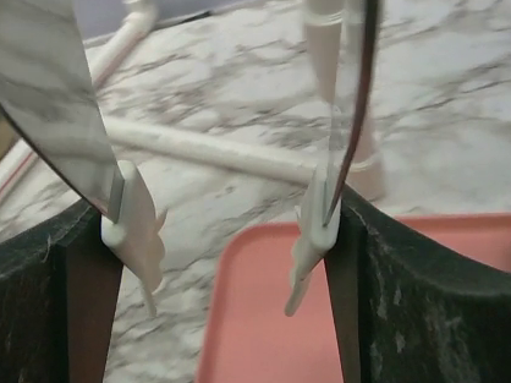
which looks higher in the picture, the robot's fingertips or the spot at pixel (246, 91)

the spot at pixel (246, 91)

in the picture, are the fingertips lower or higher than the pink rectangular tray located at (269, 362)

higher

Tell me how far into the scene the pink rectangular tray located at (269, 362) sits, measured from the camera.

about 12.2 in

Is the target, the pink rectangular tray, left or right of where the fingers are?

right

